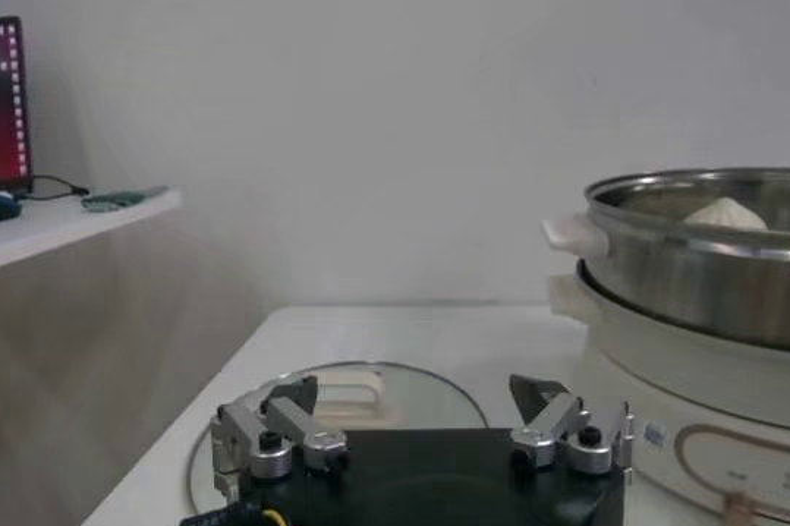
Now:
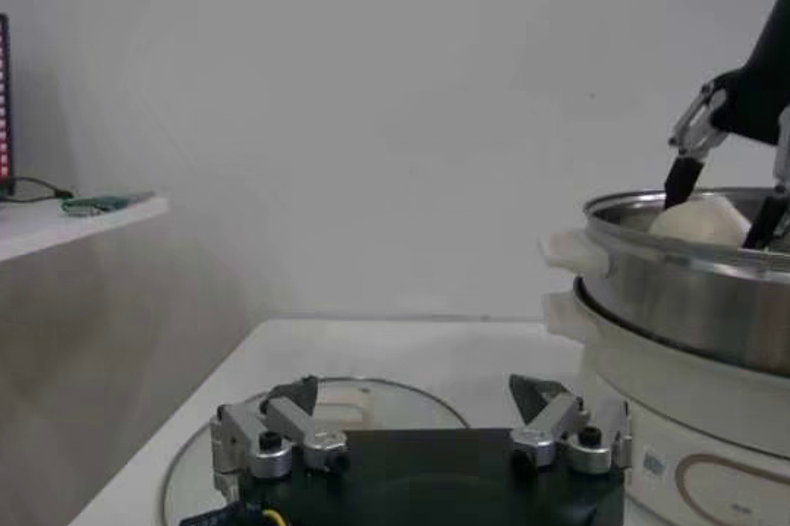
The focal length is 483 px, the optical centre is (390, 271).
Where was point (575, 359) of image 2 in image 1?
[579, 339]
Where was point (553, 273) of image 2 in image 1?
[556, 255]
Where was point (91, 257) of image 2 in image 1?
[108, 251]
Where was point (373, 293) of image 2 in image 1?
[382, 280]
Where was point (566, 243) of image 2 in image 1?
[568, 227]
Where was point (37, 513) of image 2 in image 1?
[65, 498]
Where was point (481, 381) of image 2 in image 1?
[490, 363]
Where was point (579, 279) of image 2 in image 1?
[581, 261]
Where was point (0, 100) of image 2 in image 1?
[16, 101]
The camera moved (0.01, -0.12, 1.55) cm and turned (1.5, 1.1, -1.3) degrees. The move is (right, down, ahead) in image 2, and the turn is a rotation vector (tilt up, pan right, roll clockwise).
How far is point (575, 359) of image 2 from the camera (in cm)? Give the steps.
Match in image 1: (579, 339)
Lens distortion: small
Without the rotation = (579, 339) rotated by (-1.5, -1.1, 1.3) degrees = (567, 356)
Shift in x = 567 − 575 = -8 px, too small to triangulate
Depth by eye ≈ 61.6 cm
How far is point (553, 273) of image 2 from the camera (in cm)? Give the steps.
Match in image 1: (556, 255)
Lens distortion: small
Without the rotation = (556, 255) rotated by (-1.5, -1.1, 1.3) degrees = (546, 271)
Shift in x = 546 − 553 = -7 px, too small to triangulate
Depth by eye ≈ 71.6 cm
